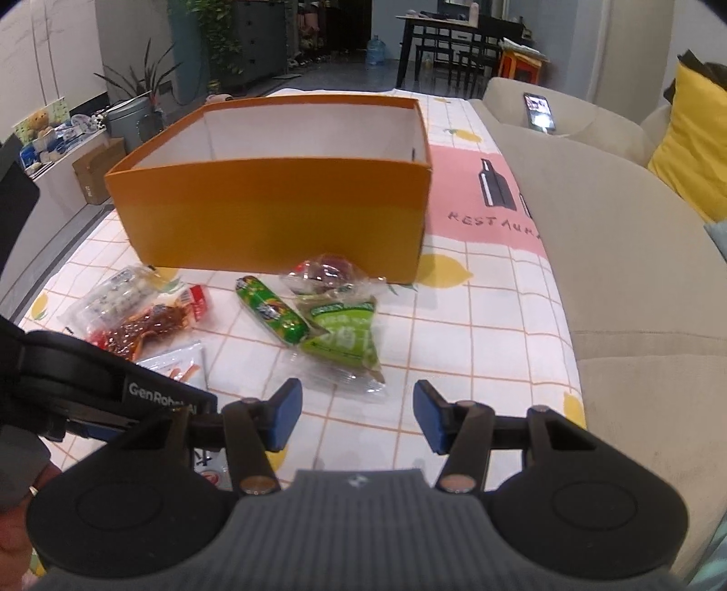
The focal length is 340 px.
<question>Under 100 mm from the camera, the orange box at x=273, y=200? Reply YES or NO.</question>
<answer>NO</answer>
<question>Would you say pixel x=157, y=388 or the checked tablecloth at x=477, y=328 is farther from the camera?</question>
<answer>checked tablecloth at x=477, y=328</answer>
<question>Relative to the camera, is pixel x=464, y=468 farther off than pixel x=626, y=325? Reply YES or NO.</question>
<answer>NO</answer>
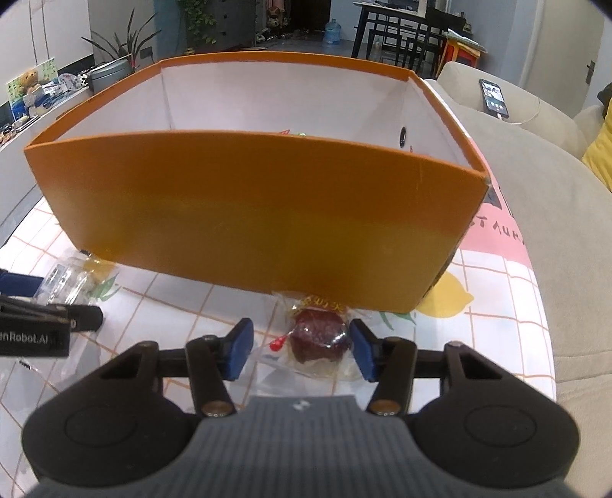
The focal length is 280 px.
<question>Under 270 mm from the camera, the phone at x=493, y=98? Reply YES or NO.</question>
<answer>NO</answer>
<question>Would you say pixel x=453, y=49 or the dark red wrapped snack at x=319, y=337 is farther from the camera?</question>
<answer>pixel x=453, y=49</answer>
<question>Relative to the camera, is pixel x=438, y=131 farther off than pixel x=511, y=102? Reply YES or NO.</question>
<answer>NO</answer>
